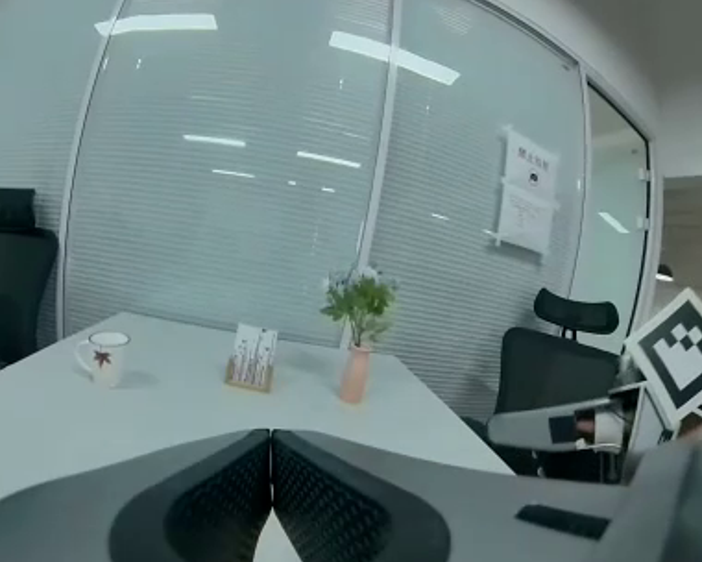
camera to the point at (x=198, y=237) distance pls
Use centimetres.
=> It's about 82 centimetres away.
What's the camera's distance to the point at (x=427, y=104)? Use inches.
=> I'd say 38 inches.
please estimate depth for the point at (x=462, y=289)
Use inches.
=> It's about 44 inches away.
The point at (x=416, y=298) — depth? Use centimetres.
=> 106 centimetres or so.
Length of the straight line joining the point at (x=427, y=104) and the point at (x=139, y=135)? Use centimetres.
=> About 104 centimetres.
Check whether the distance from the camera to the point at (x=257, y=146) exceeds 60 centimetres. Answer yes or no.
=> yes
